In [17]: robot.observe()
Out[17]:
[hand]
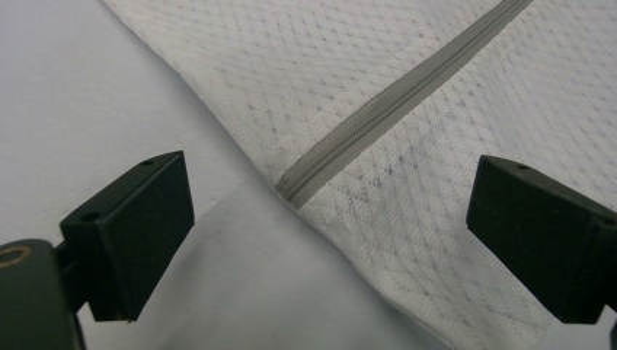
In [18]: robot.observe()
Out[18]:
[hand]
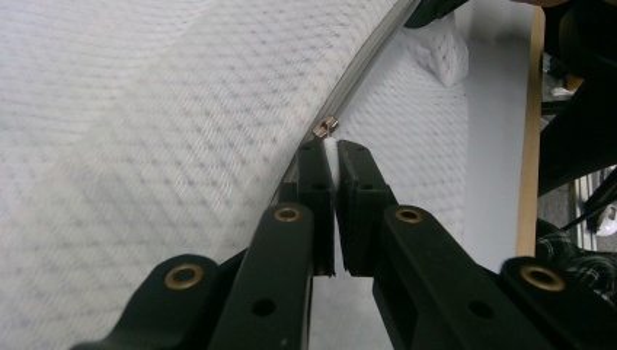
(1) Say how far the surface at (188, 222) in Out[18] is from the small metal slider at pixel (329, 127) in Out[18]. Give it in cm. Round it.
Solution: 7 cm
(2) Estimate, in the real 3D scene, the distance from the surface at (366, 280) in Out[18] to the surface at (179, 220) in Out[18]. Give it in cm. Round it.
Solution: 9 cm
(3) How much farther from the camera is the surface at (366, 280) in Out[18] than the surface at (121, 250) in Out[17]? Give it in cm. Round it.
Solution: 8 cm
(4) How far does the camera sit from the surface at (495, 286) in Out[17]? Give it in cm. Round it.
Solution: 11 cm
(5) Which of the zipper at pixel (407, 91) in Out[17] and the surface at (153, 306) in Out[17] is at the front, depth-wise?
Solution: The surface at (153, 306) in Out[17]
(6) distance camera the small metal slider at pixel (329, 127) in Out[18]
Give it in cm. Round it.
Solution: 15 cm
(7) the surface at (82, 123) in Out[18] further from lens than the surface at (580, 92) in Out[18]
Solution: No
